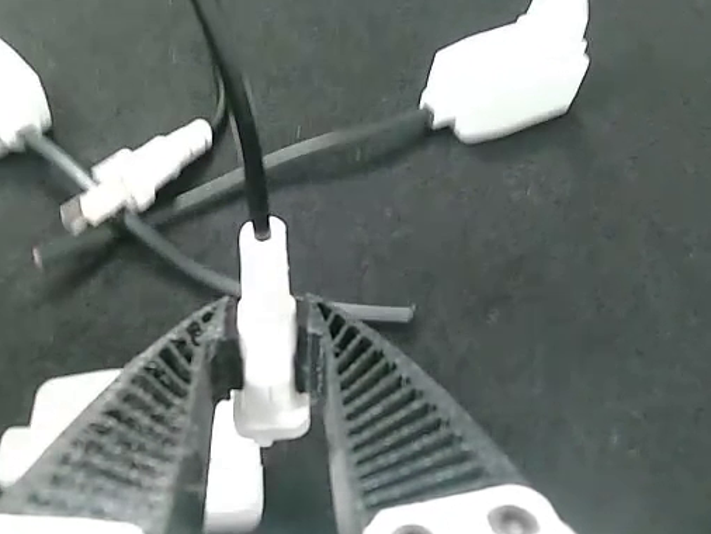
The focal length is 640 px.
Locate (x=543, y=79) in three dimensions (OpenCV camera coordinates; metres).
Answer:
(0.061, -0.061, 0.210)

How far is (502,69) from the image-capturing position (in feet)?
0.68

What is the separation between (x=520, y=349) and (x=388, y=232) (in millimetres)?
50

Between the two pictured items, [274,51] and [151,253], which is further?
[274,51]

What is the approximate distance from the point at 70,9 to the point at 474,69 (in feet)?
0.50

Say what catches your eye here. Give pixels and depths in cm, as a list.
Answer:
- white two-prong plug (266,353): 12.5 cm

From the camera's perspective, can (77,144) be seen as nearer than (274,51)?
Yes

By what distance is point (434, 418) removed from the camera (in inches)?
3.83

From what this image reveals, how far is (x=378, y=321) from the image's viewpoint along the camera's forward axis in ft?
0.57

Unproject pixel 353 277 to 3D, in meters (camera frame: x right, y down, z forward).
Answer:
(-0.001, 0.003, 0.183)

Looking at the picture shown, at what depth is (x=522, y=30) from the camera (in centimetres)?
21.1

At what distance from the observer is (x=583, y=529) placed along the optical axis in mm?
153

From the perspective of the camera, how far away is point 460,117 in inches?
8.29

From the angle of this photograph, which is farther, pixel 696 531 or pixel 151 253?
pixel 151 253

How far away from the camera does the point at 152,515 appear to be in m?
0.08

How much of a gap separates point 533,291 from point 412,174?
5.3 cm

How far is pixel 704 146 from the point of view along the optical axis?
0.746 ft
